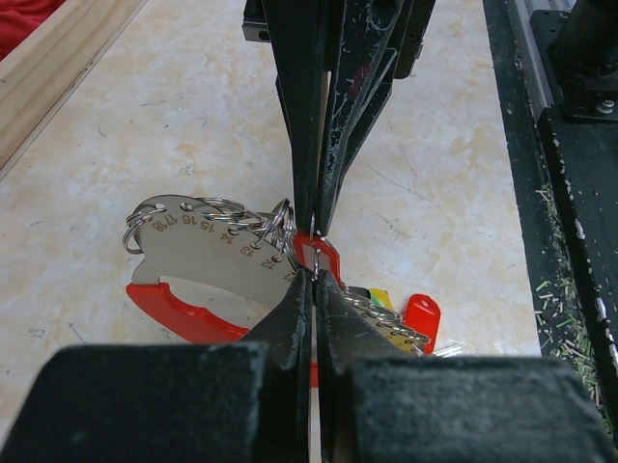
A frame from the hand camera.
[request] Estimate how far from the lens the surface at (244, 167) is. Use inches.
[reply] Around 12.4 in.
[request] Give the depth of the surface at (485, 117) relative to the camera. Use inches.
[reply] Around 13.9 in.
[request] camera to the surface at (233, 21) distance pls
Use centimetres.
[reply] Around 45.0 cm.
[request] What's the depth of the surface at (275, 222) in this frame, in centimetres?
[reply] Around 13.9 cm.
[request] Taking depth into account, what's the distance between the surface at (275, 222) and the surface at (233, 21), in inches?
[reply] Around 16.0 in.
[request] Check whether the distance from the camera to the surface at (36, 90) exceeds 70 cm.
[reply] No.
